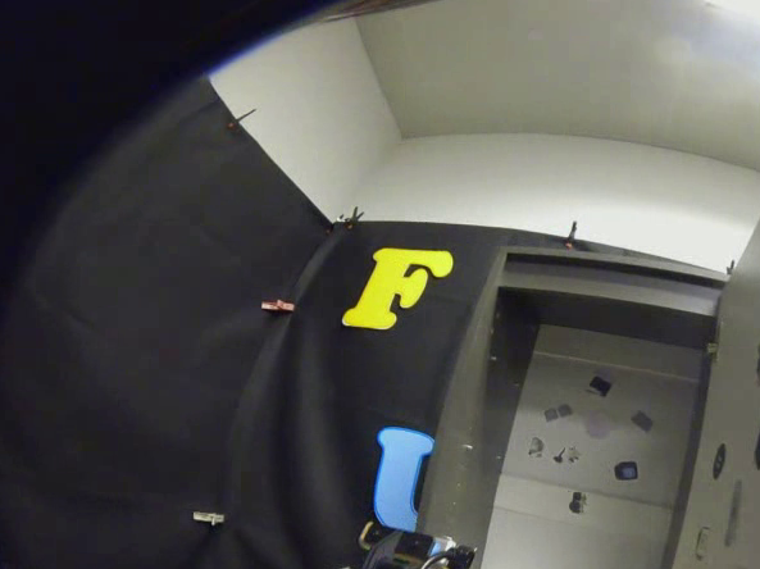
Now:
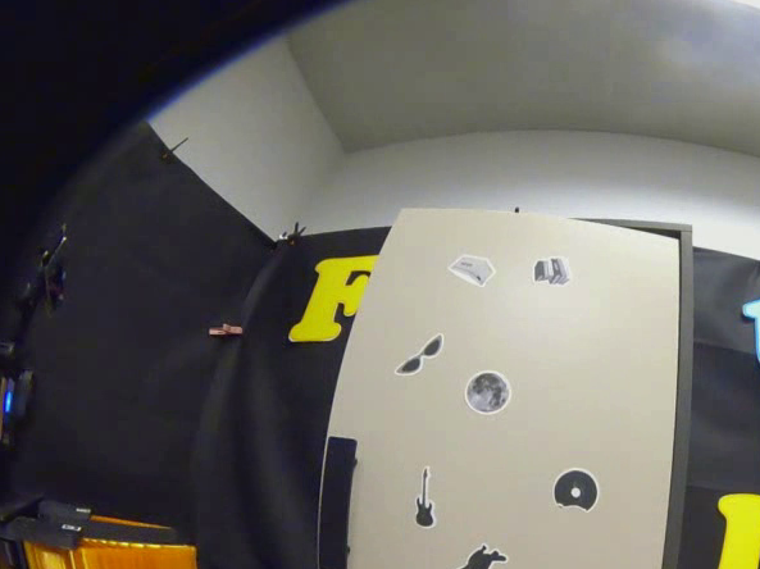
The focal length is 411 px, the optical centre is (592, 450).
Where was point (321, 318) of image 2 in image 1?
[376, 306]
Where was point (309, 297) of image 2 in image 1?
[365, 284]
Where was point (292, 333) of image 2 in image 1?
[346, 317]
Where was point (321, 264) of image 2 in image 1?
[379, 252]
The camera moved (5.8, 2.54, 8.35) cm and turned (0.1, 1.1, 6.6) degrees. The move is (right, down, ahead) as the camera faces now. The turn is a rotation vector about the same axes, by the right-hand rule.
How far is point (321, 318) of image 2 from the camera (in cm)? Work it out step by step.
In image 1: (376, 306)
Lens distortion: too large to triangulate
Estimated depth ≈ 89.1 cm
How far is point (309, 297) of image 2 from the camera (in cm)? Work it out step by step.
In image 1: (365, 284)
Lens distortion: too large to triangulate
Estimated depth ≈ 89.6 cm
